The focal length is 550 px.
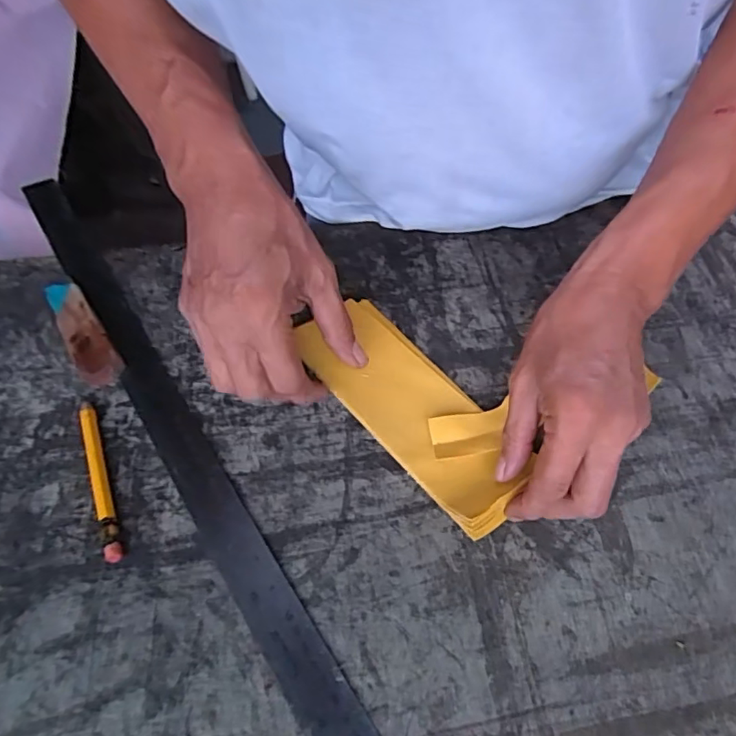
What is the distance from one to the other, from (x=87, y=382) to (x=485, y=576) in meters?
0.308

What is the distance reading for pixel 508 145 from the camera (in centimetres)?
31.5

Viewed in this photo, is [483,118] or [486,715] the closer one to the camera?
[486,715]

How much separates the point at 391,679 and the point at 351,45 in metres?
0.302

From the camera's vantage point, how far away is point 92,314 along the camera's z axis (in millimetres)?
456

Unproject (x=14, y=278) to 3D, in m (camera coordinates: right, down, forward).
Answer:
(-0.281, -0.068, 0.508)

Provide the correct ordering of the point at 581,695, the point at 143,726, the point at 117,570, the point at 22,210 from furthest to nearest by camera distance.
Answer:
the point at 22,210, the point at 117,570, the point at 143,726, the point at 581,695

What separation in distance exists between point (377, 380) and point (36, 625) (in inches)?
9.26

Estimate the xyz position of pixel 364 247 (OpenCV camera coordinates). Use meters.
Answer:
(0.003, -0.098, 0.483)

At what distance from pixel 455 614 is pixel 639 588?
0.333ft

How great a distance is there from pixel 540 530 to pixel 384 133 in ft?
0.783

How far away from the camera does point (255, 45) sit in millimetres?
279

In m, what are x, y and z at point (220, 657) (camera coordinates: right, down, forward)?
(-0.074, 0.152, 0.285)

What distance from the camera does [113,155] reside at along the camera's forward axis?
1.904 meters

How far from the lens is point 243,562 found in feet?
1.037

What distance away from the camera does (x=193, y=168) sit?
0.327m

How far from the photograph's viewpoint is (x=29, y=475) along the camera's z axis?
379mm

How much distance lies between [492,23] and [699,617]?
302 mm

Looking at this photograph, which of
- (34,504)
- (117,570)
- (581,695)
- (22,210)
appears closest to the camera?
(581,695)

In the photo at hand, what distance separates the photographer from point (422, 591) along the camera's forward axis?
28.8 centimetres

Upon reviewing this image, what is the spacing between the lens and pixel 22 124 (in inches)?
51.63

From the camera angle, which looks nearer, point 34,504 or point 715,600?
point 715,600

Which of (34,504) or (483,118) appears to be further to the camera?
(34,504)
